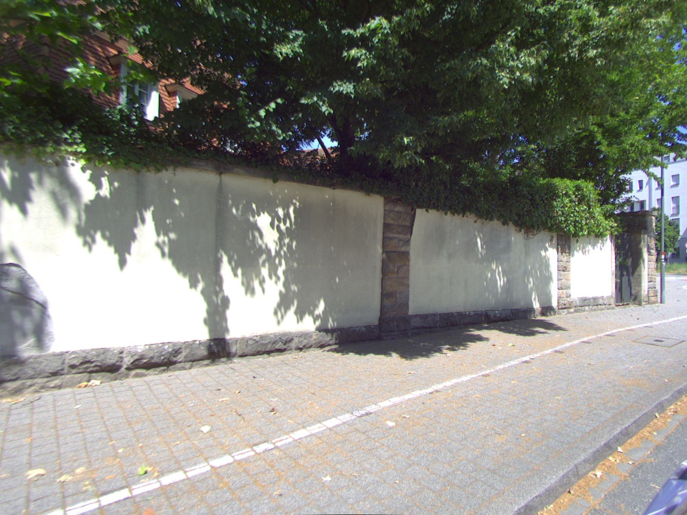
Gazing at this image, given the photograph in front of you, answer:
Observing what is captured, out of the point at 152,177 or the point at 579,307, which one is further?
the point at 579,307

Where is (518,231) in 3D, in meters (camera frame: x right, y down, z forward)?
(3.75, -0.53, 9.06)

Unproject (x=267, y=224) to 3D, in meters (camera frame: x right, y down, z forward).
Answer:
(-1.02, -0.43, 5.75)

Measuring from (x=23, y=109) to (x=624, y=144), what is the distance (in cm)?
1253

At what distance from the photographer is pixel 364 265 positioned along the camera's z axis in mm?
6697

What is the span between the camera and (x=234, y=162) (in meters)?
5.42

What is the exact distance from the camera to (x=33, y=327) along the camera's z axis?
4.28 metres

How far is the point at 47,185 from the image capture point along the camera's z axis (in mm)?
4329

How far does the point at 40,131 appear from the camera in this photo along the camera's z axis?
426cm

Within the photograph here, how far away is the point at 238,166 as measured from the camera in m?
5.45

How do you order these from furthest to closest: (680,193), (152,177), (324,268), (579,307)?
(680,193)
(579,307)
(324,268)
(152,177)

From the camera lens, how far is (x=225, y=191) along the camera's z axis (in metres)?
5.42

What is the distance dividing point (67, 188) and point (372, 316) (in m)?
4.35

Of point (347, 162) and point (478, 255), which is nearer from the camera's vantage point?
point (347, 162)

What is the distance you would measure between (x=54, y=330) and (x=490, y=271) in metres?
7.17

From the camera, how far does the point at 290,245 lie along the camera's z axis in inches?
235

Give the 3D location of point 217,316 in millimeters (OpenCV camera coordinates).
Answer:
(-1554, 706, 5315)

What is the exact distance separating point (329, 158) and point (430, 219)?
8.51ft

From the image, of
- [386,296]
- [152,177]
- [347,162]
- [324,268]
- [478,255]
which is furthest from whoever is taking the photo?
[478,255]

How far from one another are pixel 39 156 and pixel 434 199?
5.51 meters

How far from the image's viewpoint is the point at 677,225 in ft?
168

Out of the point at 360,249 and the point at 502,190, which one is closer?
the point at 360,249

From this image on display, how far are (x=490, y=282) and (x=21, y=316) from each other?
7.43m
